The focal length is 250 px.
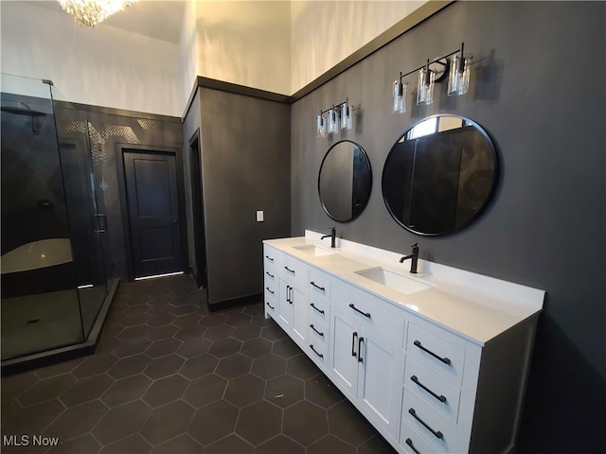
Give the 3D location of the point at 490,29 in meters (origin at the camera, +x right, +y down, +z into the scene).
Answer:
(0.96, -1.01, 1.29)

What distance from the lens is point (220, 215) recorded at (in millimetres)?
2820

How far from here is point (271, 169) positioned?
3.07 metres

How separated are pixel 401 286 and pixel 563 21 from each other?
1505 millimetres

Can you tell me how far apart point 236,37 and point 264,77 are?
17.9 inches

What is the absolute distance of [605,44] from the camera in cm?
98

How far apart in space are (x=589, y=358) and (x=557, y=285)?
1.04 ft

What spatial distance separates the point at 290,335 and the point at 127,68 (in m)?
4.22

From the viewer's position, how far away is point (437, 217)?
5.32ft

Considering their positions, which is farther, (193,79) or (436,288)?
(193,79)

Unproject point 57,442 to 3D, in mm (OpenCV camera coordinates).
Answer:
(-1401, 1228, 1440)

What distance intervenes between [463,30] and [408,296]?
4.89 ft

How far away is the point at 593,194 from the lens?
103 centimetres

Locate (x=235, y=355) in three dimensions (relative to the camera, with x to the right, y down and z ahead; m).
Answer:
(-0.59, 1.12, 2.20)

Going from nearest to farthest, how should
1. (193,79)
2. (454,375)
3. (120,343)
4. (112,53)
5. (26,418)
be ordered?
(454,375) < (26,418) < (120,343) < (193,79) < (112,53)

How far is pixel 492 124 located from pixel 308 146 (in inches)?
72.1

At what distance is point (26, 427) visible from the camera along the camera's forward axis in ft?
4.99

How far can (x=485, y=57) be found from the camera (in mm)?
1319

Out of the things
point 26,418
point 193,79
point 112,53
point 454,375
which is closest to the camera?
point 454,375

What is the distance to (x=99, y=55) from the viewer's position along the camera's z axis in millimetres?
3432

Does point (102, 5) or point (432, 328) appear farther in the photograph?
point (102, 5)

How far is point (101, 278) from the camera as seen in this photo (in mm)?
3322

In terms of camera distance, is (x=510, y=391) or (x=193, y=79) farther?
(x=193, y=79)
